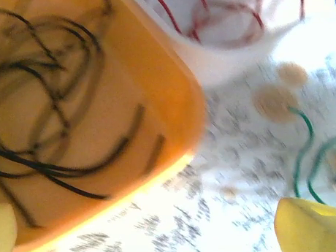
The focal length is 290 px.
Input: From the wrist camera view, how far is the orange bowl seen at 184,93 from the fingertips? Give it in inches. Number only.
Output: 4.2
Input: To line the hand up with the white bowl seen at 246,56, how far left or right, and how far up or down? Give it in inches. Number only. Count left and up as positive.
Output: -3.0, 0.7
Input: Robot, how far forward along the gripper's axis is the white bowl seen at 246,56 from your fingertips? Give it in inches. Number only.
Output: 5.2
